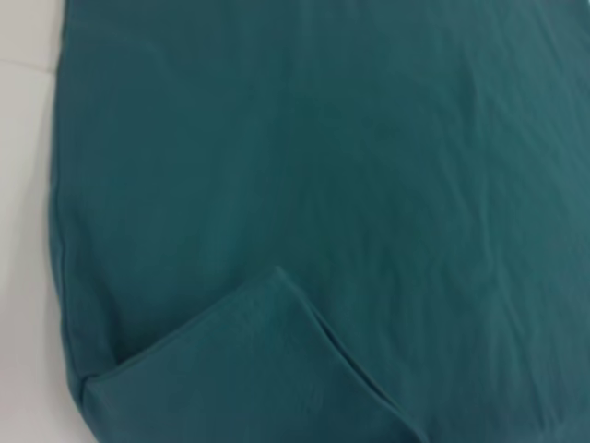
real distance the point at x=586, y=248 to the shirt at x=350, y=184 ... 20.4 cm
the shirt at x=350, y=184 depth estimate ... 32.8 cm
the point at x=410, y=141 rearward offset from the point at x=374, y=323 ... 8.0 cm
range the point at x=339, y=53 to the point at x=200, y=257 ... 18.7 cm
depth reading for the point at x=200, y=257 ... 25.9 cm
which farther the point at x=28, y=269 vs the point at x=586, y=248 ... the point at x=586, y=248
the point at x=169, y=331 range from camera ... 23.6 cm
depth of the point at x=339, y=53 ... 37.3 cm
